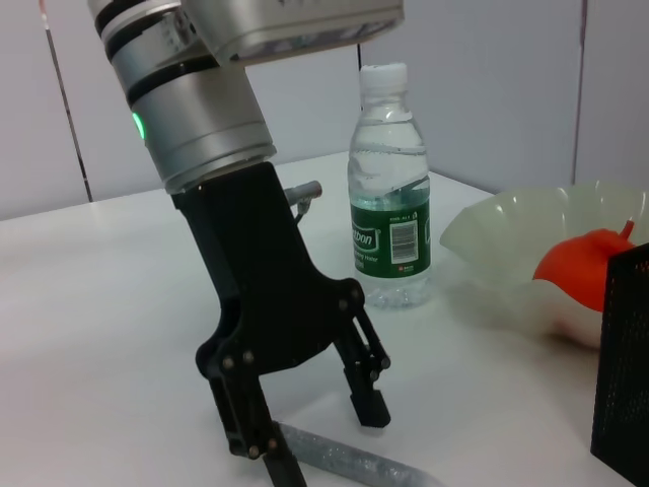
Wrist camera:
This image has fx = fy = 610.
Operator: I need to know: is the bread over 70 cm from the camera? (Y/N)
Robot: can't see any bread
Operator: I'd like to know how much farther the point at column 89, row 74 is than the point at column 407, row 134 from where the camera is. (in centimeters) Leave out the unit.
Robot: 32.8
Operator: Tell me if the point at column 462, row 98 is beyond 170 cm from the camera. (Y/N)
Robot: N
